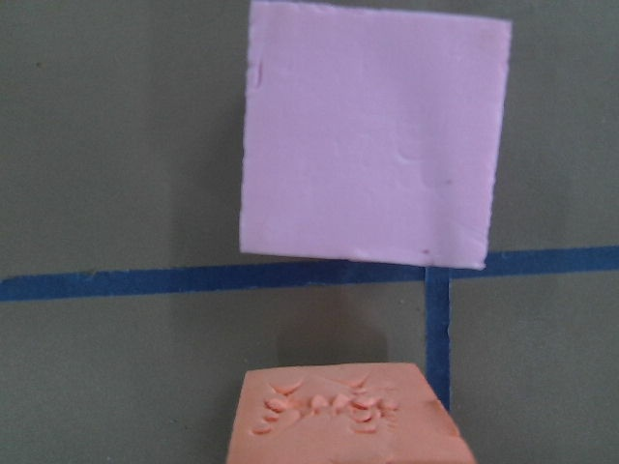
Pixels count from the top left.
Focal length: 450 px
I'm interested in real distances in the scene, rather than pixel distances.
| point (292, 338) ↔ point (314, 175) distance | 3.4 in. |
| range point (513, 159) to point (434, 210) | 3.0 in. |
| lens-to-point (436, 291) distance | 6.9 in. |
| point (427, 264) depth value | 4.4 in. |
